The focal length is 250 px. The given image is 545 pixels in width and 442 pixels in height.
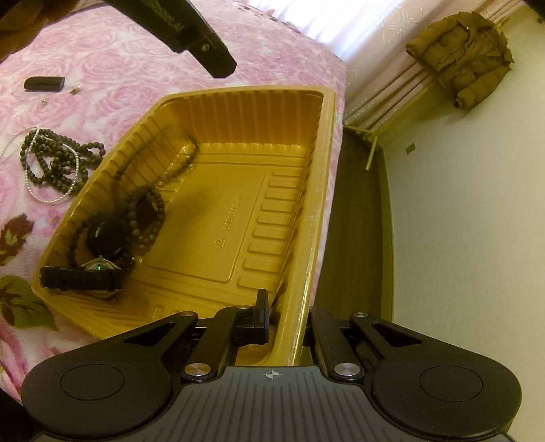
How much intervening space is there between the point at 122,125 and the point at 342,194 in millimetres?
1341

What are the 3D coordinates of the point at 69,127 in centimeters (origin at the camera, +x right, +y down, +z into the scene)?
(-26.0, -13.9, 23.0)

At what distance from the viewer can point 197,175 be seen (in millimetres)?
261

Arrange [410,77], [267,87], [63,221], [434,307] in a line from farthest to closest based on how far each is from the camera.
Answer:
1. [410,77]
2. [434,307]
3. [267,87]
4. [63,221]

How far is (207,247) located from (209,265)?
17mm

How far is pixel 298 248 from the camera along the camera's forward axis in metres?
0.131

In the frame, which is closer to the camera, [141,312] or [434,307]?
[141,312]

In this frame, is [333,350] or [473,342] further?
[473,342]

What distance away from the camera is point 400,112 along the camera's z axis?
5.016ft

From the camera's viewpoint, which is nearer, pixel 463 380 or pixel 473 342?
pixel 463 380

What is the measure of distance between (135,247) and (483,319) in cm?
108.4

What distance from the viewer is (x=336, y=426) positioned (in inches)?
1.46

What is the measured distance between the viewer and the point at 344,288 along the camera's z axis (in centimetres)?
115.5

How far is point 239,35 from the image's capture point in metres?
0.616

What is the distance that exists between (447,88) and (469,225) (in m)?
0.937

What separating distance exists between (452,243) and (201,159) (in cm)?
117.6

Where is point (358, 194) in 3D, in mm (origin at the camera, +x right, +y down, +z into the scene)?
(553, -257, 1543)

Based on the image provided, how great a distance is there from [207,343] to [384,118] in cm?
200.3

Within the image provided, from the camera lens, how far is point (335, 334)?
0.244ft

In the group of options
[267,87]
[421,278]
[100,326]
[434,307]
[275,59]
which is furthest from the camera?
[421,278]

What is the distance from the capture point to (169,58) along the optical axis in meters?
0.395

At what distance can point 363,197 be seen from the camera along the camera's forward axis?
5.116 feet

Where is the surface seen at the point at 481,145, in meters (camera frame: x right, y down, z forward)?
(1.148, -0.488, 0.967)
